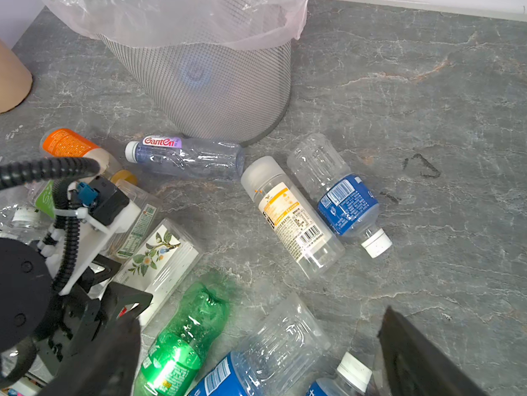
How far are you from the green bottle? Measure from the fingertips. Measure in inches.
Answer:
10.6 in
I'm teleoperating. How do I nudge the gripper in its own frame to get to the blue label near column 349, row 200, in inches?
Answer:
4.4 in to the right, 3.9 in down, 8.8 in forward
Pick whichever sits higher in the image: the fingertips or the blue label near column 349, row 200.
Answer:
the blue label near column 349, row 200
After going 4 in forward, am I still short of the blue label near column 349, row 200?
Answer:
yep
